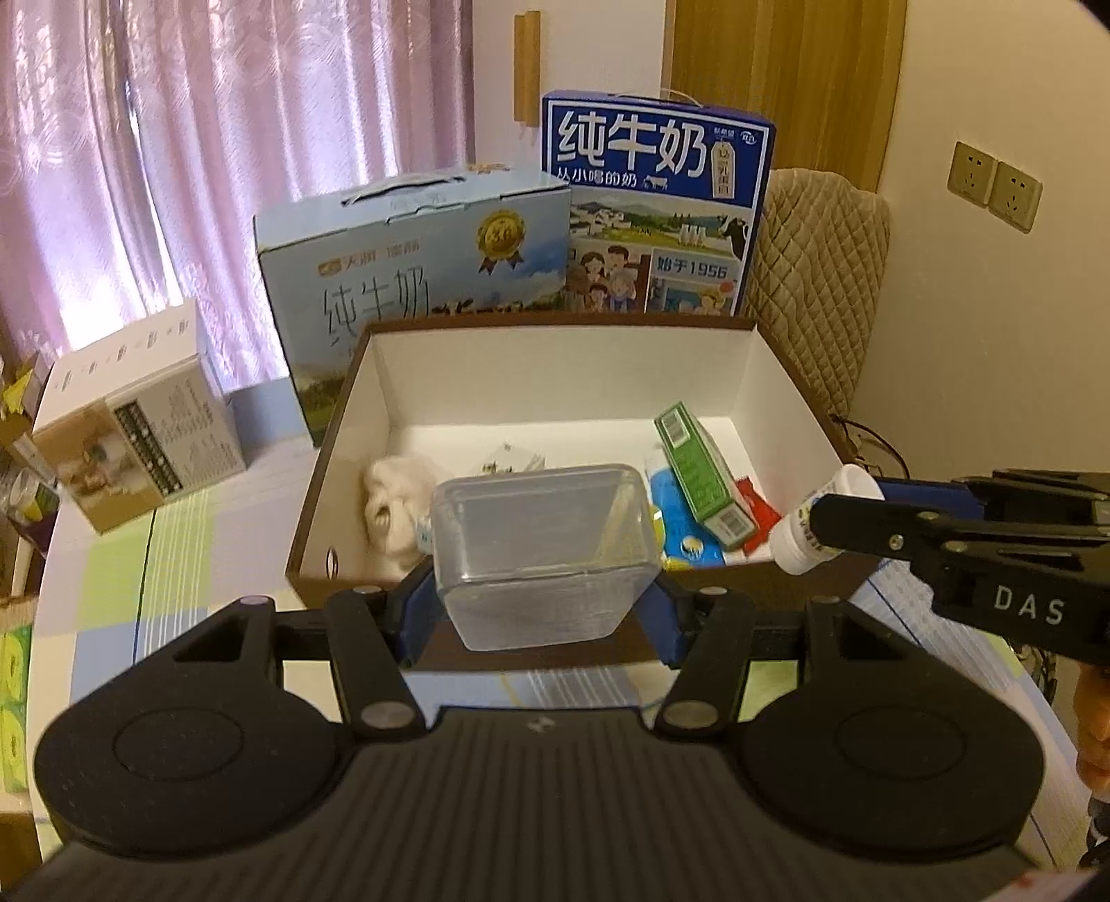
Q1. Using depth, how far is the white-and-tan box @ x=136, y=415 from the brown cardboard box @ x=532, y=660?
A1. Approx. 37.3 centimetres.

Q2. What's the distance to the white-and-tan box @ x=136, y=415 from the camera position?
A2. Approx. 33.8 centimetres.

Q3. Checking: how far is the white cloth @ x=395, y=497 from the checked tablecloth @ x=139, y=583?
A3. Approx. 26.2 centimetres.

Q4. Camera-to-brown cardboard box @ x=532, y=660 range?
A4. Approx. 31.0 centimetres.

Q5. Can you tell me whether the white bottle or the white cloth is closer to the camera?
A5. The white bottle.

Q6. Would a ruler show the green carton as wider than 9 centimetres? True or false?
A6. False.

